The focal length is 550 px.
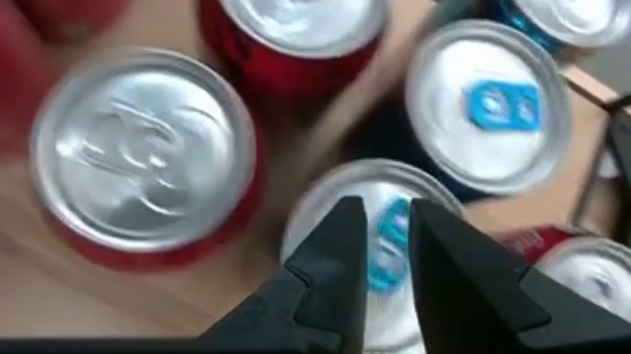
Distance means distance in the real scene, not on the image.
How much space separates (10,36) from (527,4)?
16.7 cm

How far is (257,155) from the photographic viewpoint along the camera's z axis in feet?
0.49

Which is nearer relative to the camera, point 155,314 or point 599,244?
point 599,244

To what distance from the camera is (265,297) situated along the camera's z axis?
0.221ft

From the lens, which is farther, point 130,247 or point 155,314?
point 155,314

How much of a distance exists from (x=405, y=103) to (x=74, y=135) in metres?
0.09

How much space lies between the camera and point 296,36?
0.15 meters

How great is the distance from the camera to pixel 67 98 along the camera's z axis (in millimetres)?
142

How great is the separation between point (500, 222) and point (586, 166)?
0.226 feet

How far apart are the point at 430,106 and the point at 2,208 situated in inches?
9.44

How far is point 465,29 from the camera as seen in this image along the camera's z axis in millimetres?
155

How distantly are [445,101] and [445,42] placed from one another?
0.059 ft

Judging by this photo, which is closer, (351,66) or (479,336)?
(479,336)

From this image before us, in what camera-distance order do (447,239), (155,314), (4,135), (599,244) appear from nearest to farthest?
1. (447,239)
2. (599,244)
3. (4,135)
4. (155,314)

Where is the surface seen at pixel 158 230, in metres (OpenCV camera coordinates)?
(-0.039, 0.013, 0.140)

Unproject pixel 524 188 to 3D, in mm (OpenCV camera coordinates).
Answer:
(59, 3, 150)

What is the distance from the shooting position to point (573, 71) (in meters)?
0.36

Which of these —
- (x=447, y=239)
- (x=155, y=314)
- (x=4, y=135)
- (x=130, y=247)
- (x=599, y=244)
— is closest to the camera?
(x=447, y=239)

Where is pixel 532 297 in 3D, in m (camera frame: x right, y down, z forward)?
(0.026, 0.015, 0.065)

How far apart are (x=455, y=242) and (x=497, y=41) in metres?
0.10

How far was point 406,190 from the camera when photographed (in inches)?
5.46

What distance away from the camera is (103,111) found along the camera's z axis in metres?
0.14

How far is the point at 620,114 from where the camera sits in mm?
340
